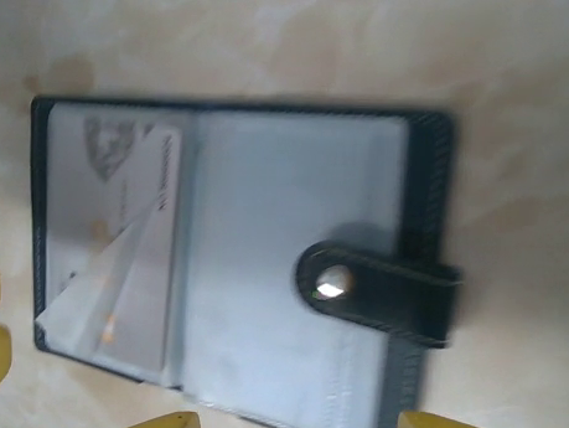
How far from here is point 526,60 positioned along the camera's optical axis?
0.126 metres

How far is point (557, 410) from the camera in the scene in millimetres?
125

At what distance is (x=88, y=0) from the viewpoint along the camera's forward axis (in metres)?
0.190

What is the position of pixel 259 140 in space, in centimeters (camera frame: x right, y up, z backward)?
(-0.8, 2.3, -16.1)

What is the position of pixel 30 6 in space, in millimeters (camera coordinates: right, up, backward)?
(-102, 83, -204)

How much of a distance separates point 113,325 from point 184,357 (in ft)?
0.101

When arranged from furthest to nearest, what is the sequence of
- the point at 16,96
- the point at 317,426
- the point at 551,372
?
the point at 16,96 → the point at 317,426 → the point at 551,372

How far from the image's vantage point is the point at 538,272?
126 mm

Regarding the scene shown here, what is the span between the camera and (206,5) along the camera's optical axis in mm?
167

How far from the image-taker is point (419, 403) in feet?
0.457

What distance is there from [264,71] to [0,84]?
0.127 meters

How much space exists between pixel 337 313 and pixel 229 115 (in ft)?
0.247

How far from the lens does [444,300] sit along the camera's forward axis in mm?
123

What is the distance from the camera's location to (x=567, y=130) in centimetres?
12.3

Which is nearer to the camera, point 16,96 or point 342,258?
point 342,258

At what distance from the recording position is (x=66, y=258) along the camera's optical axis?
18.5 cm

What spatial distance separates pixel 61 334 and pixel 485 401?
15.5 cm

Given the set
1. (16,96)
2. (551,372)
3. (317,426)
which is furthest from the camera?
(16,96)

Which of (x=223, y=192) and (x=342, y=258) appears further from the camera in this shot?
(x=223, y=192)

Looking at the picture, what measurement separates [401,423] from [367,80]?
9.7 centimetres

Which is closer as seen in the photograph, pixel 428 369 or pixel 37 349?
pixel 428 369

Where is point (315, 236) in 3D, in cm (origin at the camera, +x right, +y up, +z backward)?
(1.0, -0.7, -15.3)

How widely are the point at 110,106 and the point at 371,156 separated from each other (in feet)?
0.317
